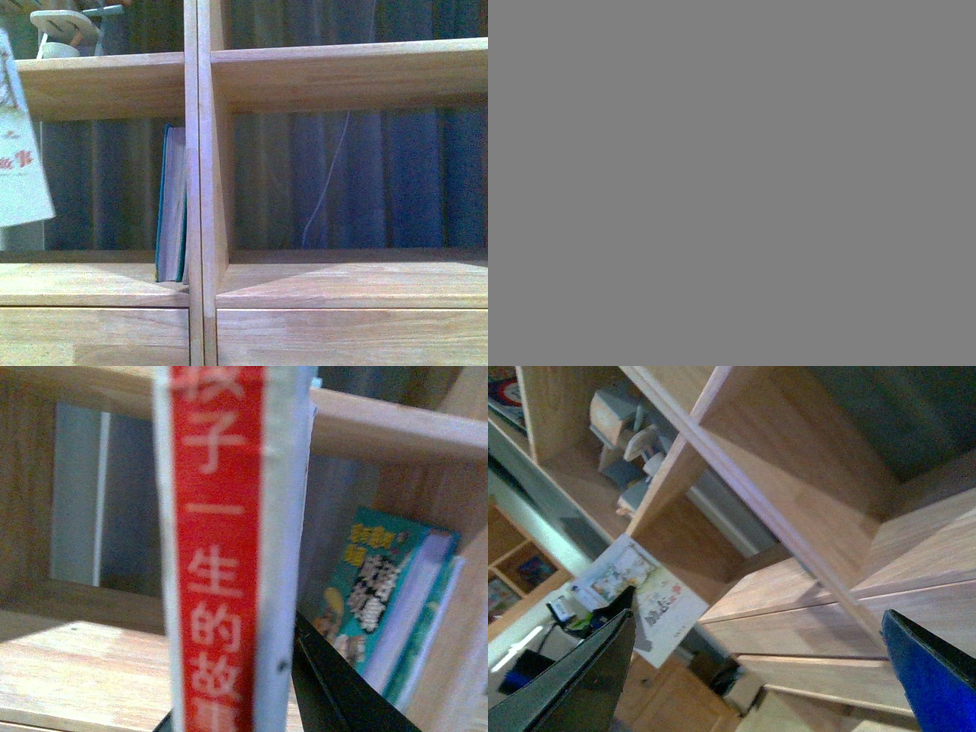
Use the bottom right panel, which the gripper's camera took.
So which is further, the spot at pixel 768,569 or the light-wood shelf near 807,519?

the spot at pixel 768,569

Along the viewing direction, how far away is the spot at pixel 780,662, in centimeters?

approx. 78.7 cm

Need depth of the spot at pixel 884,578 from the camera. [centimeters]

approx. 40.4 cm

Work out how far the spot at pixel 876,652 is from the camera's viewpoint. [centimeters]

approx. 50.9 cm

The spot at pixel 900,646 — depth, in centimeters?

approx. 9.1 cm

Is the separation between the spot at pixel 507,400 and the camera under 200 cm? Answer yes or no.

yes

